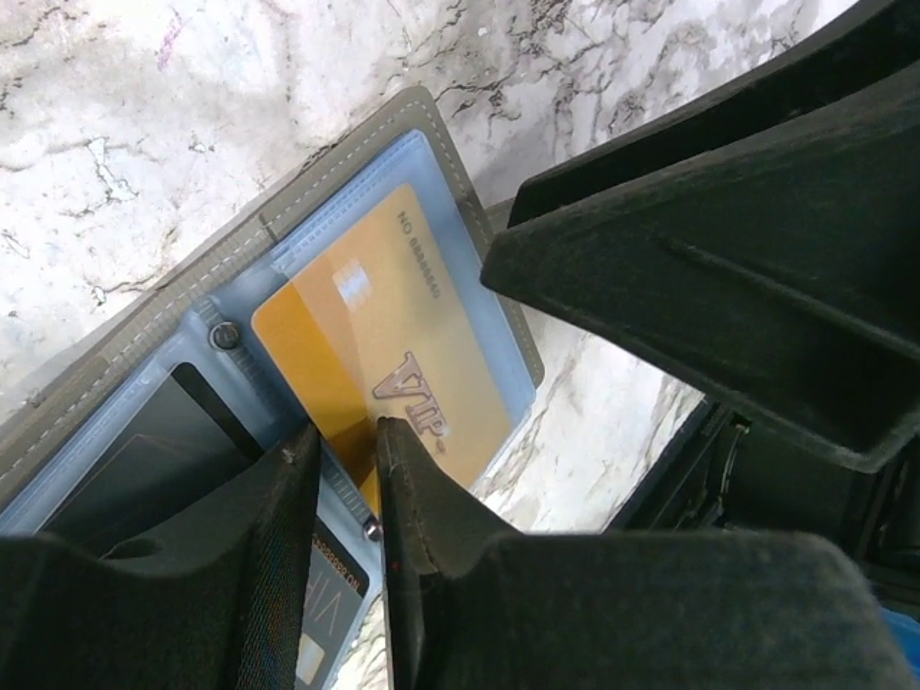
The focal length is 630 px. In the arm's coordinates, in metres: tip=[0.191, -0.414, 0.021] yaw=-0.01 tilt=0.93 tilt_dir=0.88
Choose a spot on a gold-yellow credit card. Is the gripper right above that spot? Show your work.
Gold-yellow credit card: pixel (361, 329)
Where the gripper would land: (348, 430)
Offset right in the picture ≈ 0.006 m
Offset up in the picture ≈ 0.023 m
Picture right, in the arm's axes = (cos(yaw), sin(yaw)) = (cos(-0.01), sin(-0.01)) = (1.000, -0.010)
Picture up, in the arm's axes = (-sin(yaw), cos(yaw)) = (0.010, 1.000)
Move = offset right × picture right + offset up × picture up = 0.006 × (1.000, -0.010) + 0.023 × (0.010, 1.000) = (0.006, 0.023) m
Goal = tip + move = (0.191, -0.414) + (0.006, 0.023) = (0.197, -0.391) m
Distance to move = √(0.006² + 0.023²) = 0.024 m
Lined up (within 0.02 m)? 0.024 ≥ 0.02, so no
